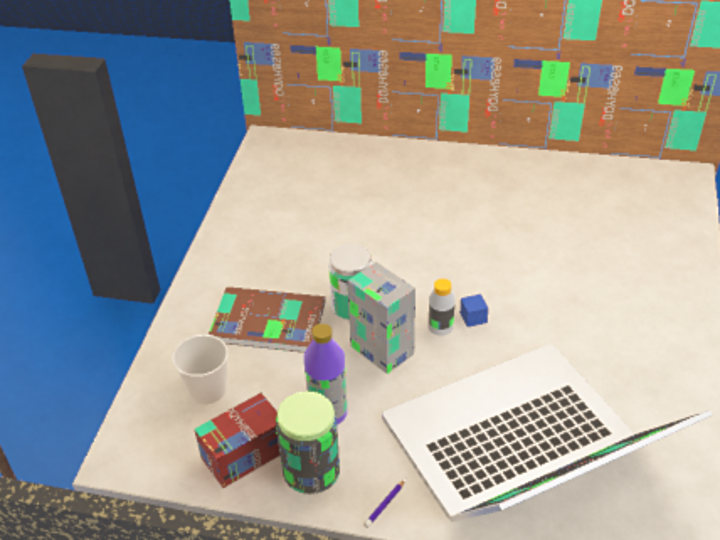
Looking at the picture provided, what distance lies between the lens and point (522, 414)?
148.0cm

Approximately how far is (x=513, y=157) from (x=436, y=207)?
0.236m

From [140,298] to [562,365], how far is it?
5.270 ft

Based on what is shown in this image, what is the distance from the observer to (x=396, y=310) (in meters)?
1.479

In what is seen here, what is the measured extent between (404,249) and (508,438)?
0.481 metres

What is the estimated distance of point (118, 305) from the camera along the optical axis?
281.6cm

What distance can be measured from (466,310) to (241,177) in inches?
24.65

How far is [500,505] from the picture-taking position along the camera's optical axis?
116.0 centimetres

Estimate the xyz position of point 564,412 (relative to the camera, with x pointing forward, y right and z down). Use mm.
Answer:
(1480, 320, 225)

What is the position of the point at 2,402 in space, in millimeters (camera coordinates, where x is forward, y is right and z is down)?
(2538, -1001, 372)

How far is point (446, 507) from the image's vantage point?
1.357 metres

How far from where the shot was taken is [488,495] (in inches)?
53.96

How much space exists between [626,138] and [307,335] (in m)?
0.823

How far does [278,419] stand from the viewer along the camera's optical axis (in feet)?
4.313

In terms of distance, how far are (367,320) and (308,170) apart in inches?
22.30

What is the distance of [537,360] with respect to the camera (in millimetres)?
1562

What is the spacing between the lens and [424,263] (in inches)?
69.46

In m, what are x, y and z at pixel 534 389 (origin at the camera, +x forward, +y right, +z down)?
(1.517, 0.280, 0.193)
